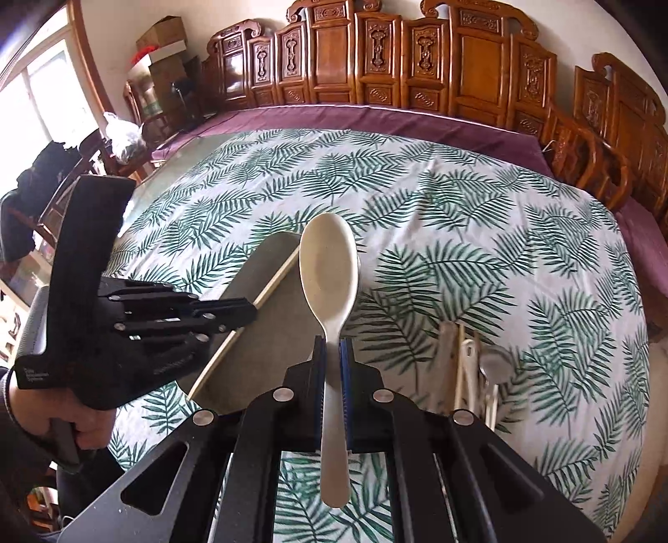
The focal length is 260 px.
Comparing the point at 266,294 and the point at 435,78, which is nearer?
the point at 266,294

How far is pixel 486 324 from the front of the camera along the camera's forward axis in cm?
24.7

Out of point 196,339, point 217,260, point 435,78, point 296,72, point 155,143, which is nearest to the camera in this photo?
point 196,339

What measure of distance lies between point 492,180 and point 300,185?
0.363 metres

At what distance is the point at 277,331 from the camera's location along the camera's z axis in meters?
0.279

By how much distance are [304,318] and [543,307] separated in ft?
0.984

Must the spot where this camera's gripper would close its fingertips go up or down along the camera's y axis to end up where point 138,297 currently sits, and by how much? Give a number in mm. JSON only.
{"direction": "up", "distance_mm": 26}

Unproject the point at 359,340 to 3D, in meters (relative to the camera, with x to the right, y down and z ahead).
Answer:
(0.028, 0.060, 0.262)

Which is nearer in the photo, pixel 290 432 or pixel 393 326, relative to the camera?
pixel 290 432

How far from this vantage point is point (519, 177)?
39.5cm

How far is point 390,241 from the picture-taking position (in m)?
0.334

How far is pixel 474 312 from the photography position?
259mm

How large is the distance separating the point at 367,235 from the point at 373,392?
0.283 m

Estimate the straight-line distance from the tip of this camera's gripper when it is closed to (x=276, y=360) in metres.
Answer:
0.151

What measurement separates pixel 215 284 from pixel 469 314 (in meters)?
0.327

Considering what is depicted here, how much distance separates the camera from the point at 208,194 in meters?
0.482

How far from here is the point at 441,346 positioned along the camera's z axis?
24.4cm

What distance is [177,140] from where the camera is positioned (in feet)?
3.804

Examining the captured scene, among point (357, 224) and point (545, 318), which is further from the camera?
point (357, 224)

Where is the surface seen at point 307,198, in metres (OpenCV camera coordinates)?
(-0.042, -0.139, 0.413)

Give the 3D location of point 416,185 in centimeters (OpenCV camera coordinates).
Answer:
(14.3, -16.4, 40.0)

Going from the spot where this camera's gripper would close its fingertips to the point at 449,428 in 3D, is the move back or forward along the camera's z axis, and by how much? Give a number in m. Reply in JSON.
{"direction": "back", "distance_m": 0.065}

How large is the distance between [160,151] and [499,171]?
1.643 m

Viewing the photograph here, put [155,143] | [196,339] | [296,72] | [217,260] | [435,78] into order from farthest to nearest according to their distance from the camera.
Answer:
1. [155,143]
2. [296,72]
3. [435,78]
4. [217,260]
5. [196,339]

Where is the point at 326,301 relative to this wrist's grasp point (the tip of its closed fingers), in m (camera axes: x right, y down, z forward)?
(-0.004, -0.026, 0.007)

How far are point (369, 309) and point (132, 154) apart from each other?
1888 mm

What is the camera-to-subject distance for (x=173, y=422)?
0.738 ft
